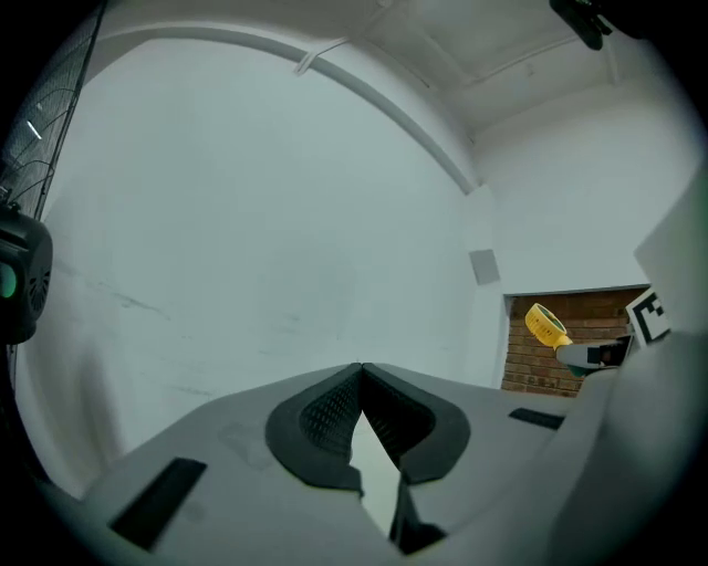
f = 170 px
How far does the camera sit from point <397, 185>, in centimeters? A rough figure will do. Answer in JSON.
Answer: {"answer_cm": 58}
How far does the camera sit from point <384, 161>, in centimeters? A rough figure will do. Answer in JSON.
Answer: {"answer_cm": 55}
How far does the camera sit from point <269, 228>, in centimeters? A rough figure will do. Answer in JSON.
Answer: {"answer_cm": 34}
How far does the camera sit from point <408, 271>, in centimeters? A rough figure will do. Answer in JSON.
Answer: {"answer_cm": 57}
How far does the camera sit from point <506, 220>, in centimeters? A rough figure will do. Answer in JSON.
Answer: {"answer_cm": 83}
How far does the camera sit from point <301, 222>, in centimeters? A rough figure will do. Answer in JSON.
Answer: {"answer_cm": 38}
